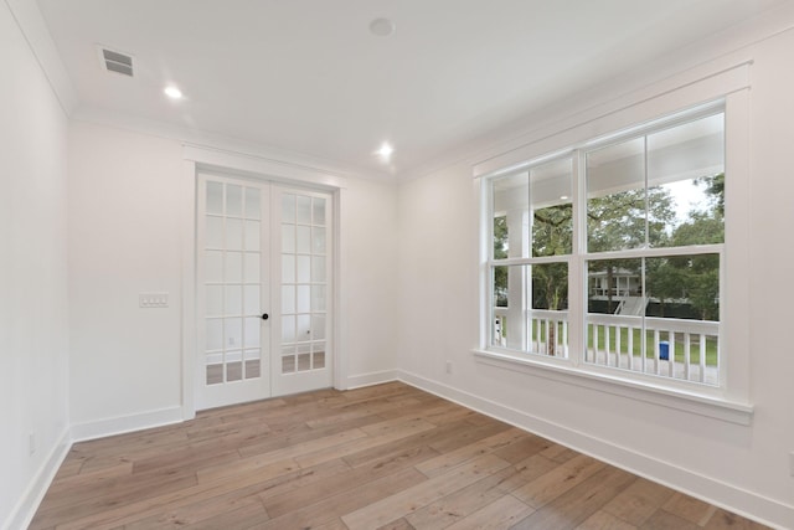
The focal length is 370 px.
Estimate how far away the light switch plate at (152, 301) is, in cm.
321.7
